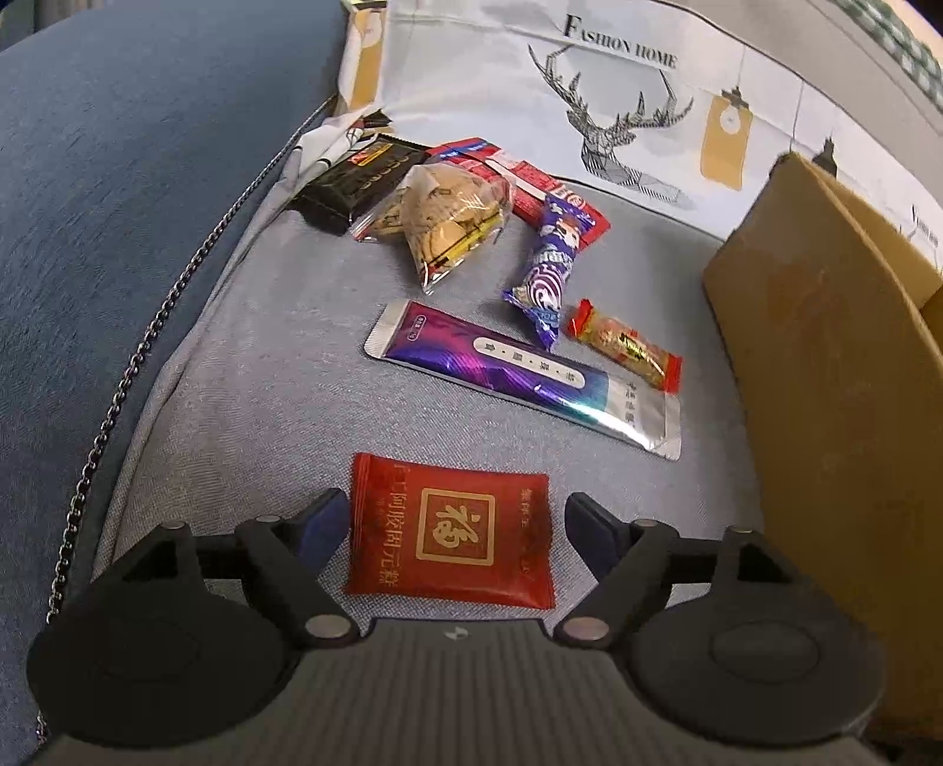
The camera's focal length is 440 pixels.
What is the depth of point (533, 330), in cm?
23.4
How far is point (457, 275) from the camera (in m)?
0.247
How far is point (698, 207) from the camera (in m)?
0.372
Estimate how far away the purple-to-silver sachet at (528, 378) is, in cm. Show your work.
Actual span ≈ 2.8 cm
Endpoints: (520, 403), (539, 349)
Span in the image = √((539 - 520)² + (403 - 349)²) = 57 px
Distance from the camera = focal length × actual span / span in the image = 440 × 2.8 / 57 = 21.6 cm
